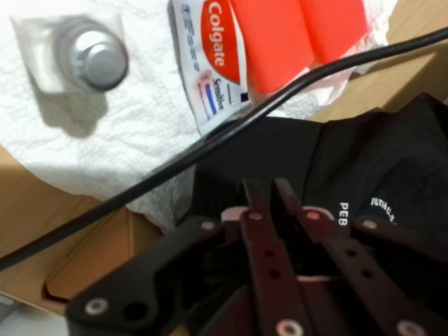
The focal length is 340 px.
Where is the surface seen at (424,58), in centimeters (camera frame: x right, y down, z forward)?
(17.7, -9.7, 31.3)

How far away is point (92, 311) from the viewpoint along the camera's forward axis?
8.1 centimetres

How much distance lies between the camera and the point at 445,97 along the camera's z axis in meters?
0.362

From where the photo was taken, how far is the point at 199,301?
0.115m

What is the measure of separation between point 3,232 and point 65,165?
0.158 ft

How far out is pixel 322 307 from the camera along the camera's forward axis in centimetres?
8.8

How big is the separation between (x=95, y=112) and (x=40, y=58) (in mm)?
67

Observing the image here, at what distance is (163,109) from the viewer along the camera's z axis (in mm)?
191

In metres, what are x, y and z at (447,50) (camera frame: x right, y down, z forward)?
(0.206, -0.109, 0.329)

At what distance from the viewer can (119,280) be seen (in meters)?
0.092

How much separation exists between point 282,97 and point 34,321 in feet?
2.965

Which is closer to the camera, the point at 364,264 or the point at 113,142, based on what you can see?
the point at 364,264

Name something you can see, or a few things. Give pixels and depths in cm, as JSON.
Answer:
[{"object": "toothpaste tube", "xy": [222, 42], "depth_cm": 18.0}, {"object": "silver-topped bottle", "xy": [98, 58], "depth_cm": 9.0}, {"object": "black cap", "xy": [400, 159], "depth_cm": 21.9}]

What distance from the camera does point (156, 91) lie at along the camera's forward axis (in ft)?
0.605

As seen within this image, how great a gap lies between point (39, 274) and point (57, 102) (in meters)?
0.102

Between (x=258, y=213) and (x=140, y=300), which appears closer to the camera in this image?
(x=140, y=300)

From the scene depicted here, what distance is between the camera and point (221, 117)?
214mm

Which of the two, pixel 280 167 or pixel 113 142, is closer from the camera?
pixel 113 142
